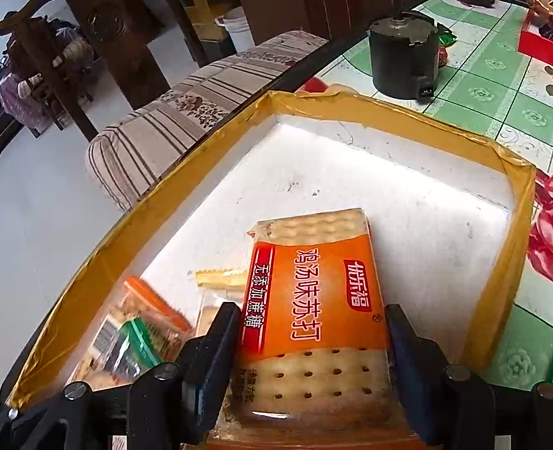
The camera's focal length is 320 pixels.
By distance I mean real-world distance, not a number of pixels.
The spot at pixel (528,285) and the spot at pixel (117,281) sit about 10 inches from each other.
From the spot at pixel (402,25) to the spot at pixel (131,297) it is 11 inches.
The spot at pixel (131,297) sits 7 inches from the camera.
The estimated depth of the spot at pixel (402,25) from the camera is 8 inches.
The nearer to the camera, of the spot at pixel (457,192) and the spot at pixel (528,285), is the spot at pixel (528,285).
